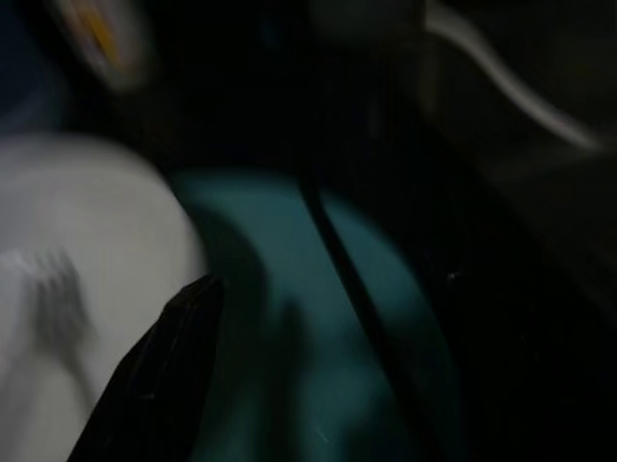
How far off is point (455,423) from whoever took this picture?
I'd estimate 11.5 cm.
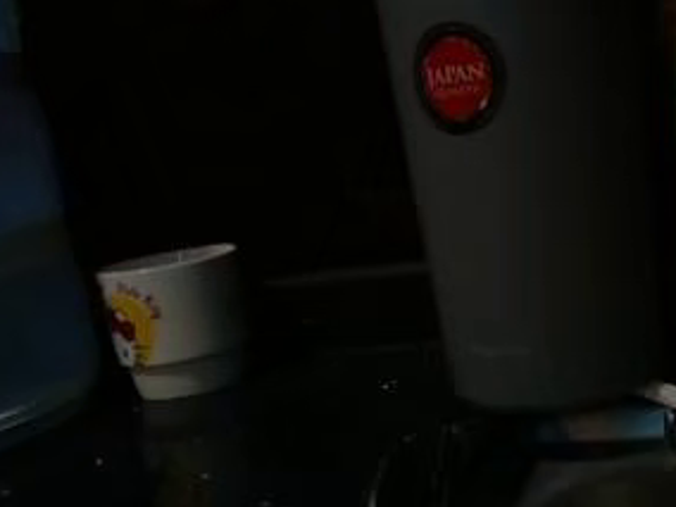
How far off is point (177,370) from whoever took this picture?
I'd estimate 59.5 cm.
